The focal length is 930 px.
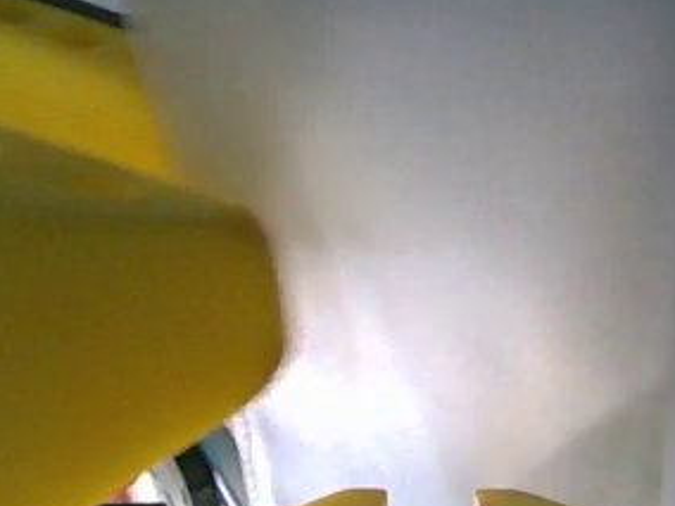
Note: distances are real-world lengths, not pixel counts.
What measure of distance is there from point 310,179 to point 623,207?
3.9 cm

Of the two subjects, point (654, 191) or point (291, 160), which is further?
point (291, 160)

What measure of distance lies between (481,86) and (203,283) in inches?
1.33

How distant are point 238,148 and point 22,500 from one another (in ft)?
0.16

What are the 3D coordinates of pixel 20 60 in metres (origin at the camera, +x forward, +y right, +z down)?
(0.108, -0.036, -0.022)

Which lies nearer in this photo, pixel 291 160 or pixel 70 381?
pixel 70 381

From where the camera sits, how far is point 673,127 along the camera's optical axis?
75 millimetres

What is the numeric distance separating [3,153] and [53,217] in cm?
1.4

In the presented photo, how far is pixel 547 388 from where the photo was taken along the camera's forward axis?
10.1 centimetres

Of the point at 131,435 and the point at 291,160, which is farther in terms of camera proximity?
the point at 291,160

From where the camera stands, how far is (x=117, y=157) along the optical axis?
4.28 inches

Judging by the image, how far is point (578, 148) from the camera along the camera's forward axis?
8.4 centimetres

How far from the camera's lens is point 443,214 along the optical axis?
0.330 ft

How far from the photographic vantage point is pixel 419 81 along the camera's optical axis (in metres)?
0.09

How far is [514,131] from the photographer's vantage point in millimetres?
88

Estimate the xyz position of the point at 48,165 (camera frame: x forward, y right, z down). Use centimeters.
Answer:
(7.7, -2.3, -0.7)

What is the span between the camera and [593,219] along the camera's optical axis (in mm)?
86

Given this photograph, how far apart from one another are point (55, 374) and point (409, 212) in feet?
0.15

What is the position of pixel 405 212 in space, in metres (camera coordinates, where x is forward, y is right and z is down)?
(0.104, 0.008, -0.005)

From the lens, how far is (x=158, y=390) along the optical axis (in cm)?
7.4
